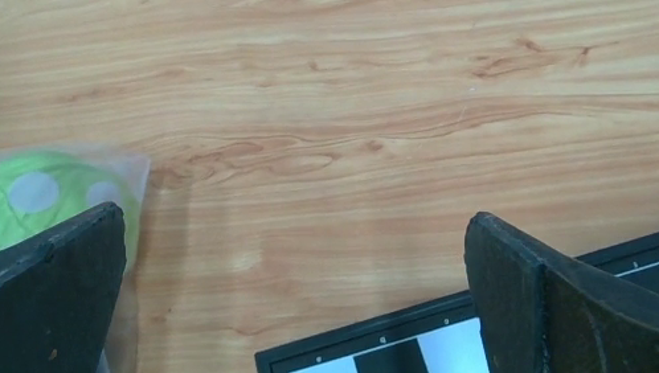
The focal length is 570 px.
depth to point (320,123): 41.0cm
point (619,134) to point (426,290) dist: 17.0cm
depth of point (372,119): 40.7cm
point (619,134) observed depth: 38.3cm
